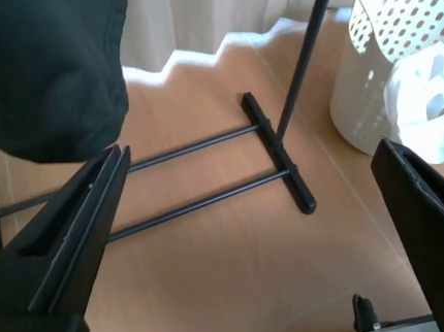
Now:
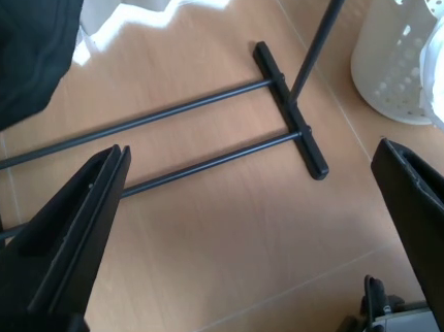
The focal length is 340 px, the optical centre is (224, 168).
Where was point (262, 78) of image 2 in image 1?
[250, 124]
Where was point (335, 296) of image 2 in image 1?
[331, 326]
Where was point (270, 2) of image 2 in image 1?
[253, 58]
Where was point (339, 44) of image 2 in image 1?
[318, 93]
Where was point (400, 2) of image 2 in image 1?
[362, 52]
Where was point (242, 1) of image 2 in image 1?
[229, 59]
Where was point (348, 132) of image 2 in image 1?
[332, 169]
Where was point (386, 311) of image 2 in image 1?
[375, 328]
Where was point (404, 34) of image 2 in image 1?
[369, 78]
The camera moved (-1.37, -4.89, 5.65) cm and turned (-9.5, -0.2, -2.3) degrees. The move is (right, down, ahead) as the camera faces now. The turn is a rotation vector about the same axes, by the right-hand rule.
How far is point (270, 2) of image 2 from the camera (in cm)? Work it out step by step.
Match in image 1: (253, 58)
Lens distortion: small
Without the rotation = (253, 58) rotated by (9.5, 0.2, 2.3) degrees = (262, -7)
Disparity in y = -7 - 2 = -9 px, too small to triangulate
Depth: about 103.6 cm
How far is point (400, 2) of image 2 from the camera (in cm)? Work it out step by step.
Match in image 1: (362, 52)
Lens distortion: small
Without the rotation = (362, 52) rotated by (9.5, 0.2, 2.3) degrees = (380, -9)
Disparity in x = 380 - 400 = -20 px
Pixels from centre = 380 - 224 = 156 px
Depth = (focal length * move right - pixels from centre * move ahead) / disparity = (340 * (-1.37) - 156 * 5.65) / (-20) = (-465.8 - 881.4) / (-20) = -1347.2 / (-20) = 67.4 cm
